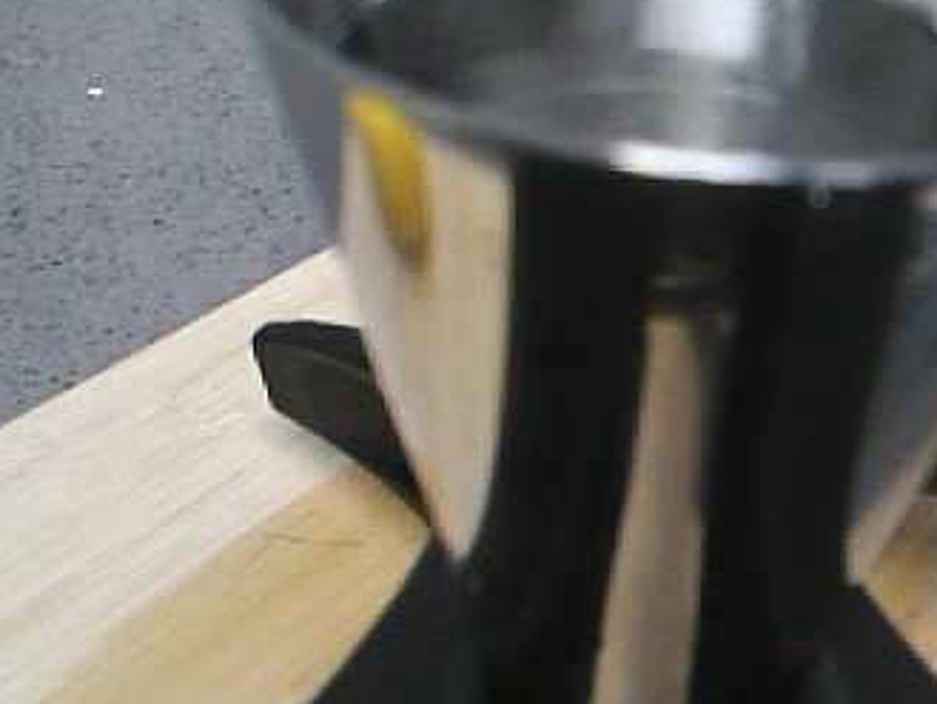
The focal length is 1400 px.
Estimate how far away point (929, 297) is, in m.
0.062
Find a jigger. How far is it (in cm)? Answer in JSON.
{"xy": [710, 132], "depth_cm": 9.9}
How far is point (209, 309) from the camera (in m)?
0.376
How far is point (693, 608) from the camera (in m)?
0.073
